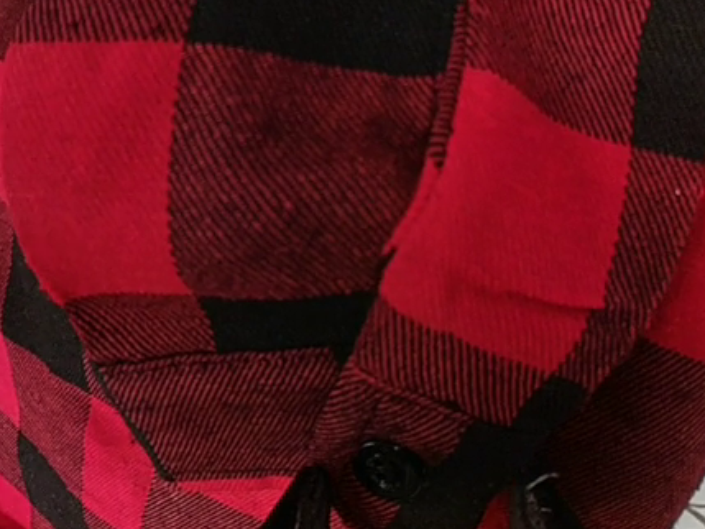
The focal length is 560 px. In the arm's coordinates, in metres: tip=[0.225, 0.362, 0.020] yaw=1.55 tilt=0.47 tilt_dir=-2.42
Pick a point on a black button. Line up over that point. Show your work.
Black button: at (388, 467)
Going straight down, the gripper lands at: (418, 487)
Gap right in the image ≈ -0.001 m
Gap up in the image ≈ 0.011 m
Image right, in the arm's axes = (cos(yaw), sin(yaw)) = (cos(1.55), sin(1.55)) = (0.021, 1.000)
Image up, in the arm's axes = (-sin(yaw), cos(yaw)) = (-1.000, 0.021)
Move = gap right × image right + gap up × image up = -0.001 × (0.021, 1.000) + 0.011 × (-1.000, 0.021) = (-0.011, -0.001) m
Goal = tip + move = (0.225, 0.362) + (-0.011, -0.001) = (0.214, 0.361) m
Length of the move = √((-0.011)² + (-0.001)²) = 0.011 m
Lined up before the move (within 0.02 m)? 0.011 < 0.02, so yes
